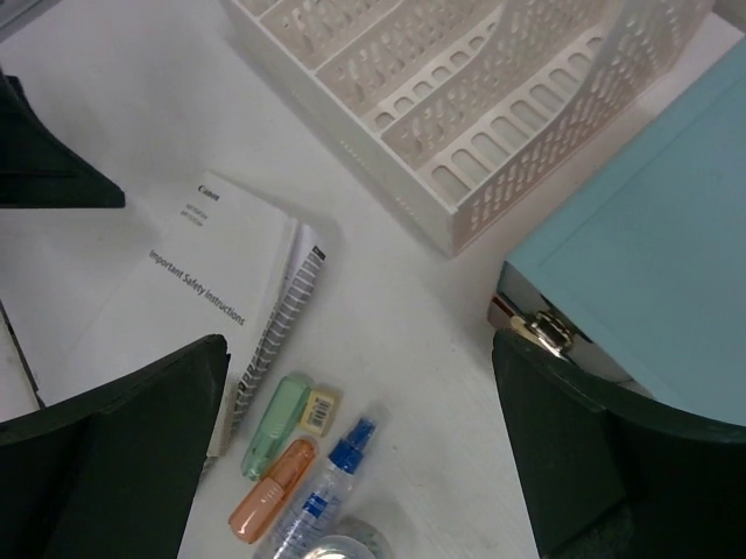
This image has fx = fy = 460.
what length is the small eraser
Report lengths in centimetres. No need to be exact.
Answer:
About 4 cm
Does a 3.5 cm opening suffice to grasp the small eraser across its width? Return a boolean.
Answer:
True
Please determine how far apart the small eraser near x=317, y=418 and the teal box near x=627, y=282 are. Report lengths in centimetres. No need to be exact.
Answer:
About 24 cm
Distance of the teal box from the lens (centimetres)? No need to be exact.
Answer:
About 22 cm
